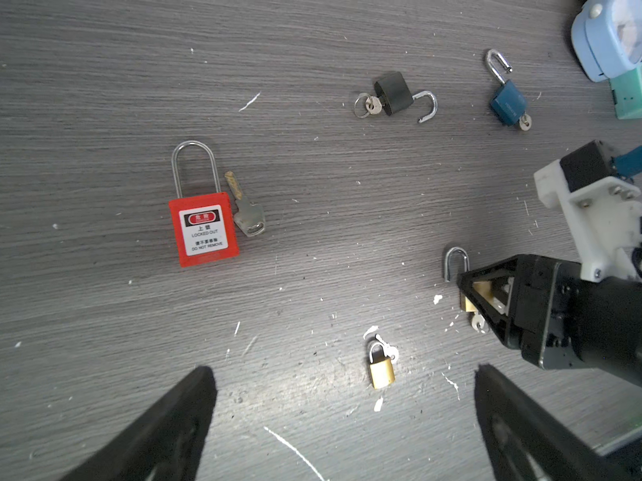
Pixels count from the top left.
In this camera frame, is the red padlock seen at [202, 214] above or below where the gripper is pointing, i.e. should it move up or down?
Per the wrist feed, pointing the jaws at the red padlock seen at [202, 214] needs a move up.
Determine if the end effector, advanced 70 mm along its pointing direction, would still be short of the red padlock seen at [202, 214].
Yes.
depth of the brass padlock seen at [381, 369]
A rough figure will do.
The depth of the brass padlock seen at [381, 369] is 234 mm.
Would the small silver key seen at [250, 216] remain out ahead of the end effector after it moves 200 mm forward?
No.
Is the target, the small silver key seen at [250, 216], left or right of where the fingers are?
Relative to the gripper, the small silver key seen at [250, 216] is on the left.
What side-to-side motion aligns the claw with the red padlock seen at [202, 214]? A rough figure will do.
The lateral shift required before the jaws line up with the red padlock seen at [202, 214] is 98 mm left.
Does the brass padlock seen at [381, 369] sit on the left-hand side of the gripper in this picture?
No.
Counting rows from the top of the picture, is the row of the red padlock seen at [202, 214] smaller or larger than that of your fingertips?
The row number is smaller for the red padlock seen at [202, 214].
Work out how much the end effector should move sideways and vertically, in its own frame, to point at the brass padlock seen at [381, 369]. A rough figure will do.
To center the brass padlock seen at [381, 369] on the tool axis, the gripper moves 36 mm right and 119 mm down.
